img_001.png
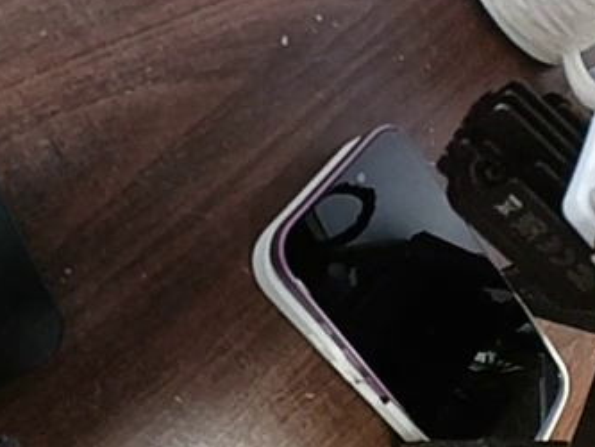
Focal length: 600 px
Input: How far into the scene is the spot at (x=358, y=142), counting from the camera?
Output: About 20.6 centimetres.
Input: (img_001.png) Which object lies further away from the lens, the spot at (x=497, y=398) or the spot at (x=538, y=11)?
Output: The spot at (x=538, y=11).
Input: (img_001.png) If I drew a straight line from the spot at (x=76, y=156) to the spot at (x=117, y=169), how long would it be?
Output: About 1.3 centimetres.
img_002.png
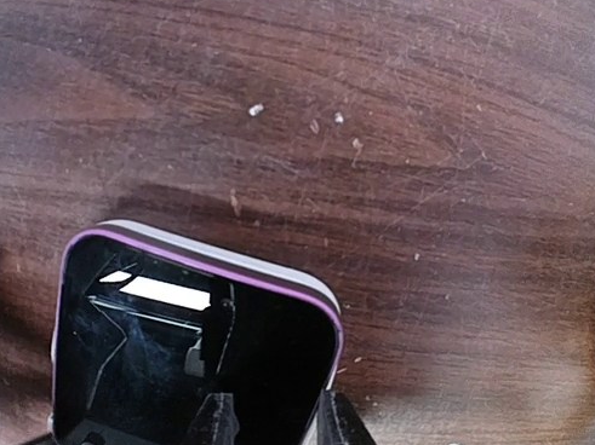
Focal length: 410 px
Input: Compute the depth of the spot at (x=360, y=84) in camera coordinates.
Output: About 10.2 centimetres.
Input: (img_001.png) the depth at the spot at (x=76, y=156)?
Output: About 17.1 centimetres.
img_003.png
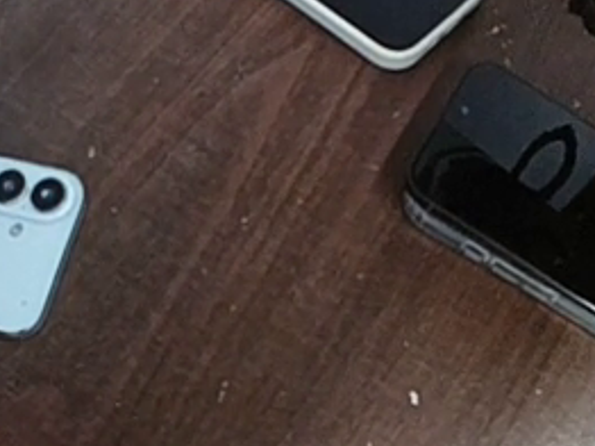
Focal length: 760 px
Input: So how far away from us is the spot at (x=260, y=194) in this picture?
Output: About 30.2 centimetres.
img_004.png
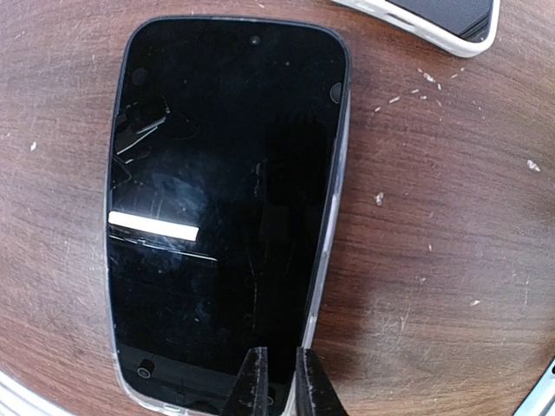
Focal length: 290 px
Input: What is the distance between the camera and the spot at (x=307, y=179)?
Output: About 9.2 centimetres.
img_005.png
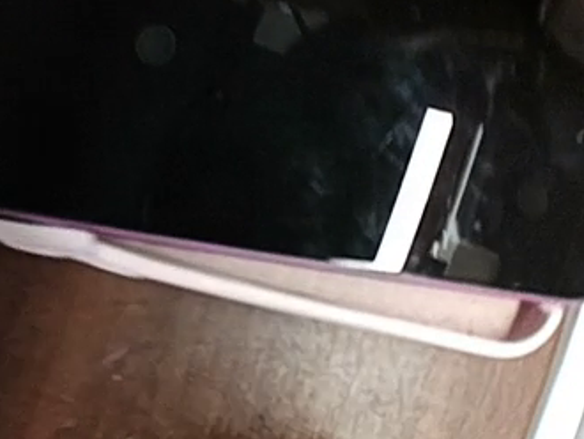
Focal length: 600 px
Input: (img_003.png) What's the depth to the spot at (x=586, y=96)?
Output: About 32.4 centimetres.
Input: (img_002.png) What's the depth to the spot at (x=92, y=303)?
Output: About 9.1 centimetres.
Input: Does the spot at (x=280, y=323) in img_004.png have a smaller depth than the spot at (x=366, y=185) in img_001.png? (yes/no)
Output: Yes.
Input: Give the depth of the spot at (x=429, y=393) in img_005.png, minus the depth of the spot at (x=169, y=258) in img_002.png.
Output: 2.8 centimetres.
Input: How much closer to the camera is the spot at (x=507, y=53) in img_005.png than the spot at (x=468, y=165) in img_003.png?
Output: 17.9 centimetres.
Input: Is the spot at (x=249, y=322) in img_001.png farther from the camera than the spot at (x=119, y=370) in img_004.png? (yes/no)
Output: Yes.
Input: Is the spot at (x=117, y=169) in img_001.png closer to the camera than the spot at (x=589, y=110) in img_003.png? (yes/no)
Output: Yes.
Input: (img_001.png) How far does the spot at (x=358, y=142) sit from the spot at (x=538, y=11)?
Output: About 13.9 centimetres.
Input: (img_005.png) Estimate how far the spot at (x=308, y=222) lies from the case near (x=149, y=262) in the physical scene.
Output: About 3.1 centimetres.
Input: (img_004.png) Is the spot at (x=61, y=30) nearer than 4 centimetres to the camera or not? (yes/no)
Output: No.
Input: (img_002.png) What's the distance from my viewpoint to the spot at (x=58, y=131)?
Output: About 10.3 centimetres.
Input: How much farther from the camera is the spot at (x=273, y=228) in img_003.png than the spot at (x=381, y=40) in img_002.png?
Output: 19.6 centimetres.
